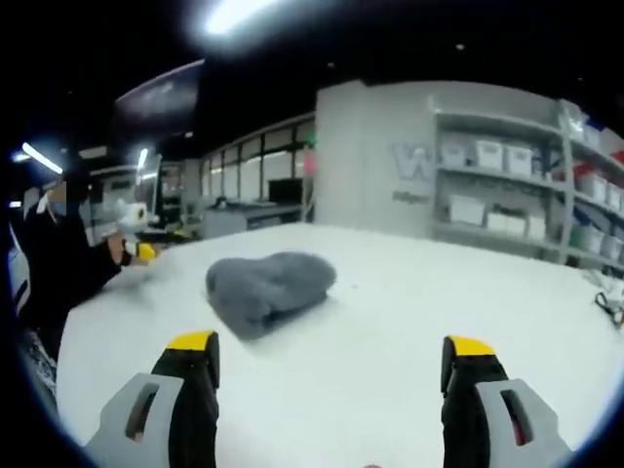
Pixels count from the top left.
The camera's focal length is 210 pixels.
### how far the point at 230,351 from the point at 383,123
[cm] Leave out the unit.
284.8

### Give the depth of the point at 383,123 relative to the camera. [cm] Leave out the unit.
231.0

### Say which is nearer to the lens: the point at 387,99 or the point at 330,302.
point at 330,302

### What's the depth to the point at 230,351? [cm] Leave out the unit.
22.1

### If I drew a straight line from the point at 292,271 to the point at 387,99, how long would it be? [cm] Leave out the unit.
286.6

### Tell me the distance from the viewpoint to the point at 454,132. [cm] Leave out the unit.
180.9

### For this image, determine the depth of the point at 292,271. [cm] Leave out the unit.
33.1

